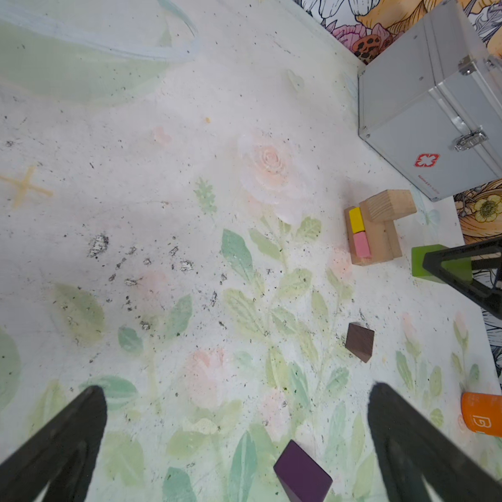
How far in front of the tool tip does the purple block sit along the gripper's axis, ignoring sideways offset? 67 mm
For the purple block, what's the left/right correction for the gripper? right: 54 mm
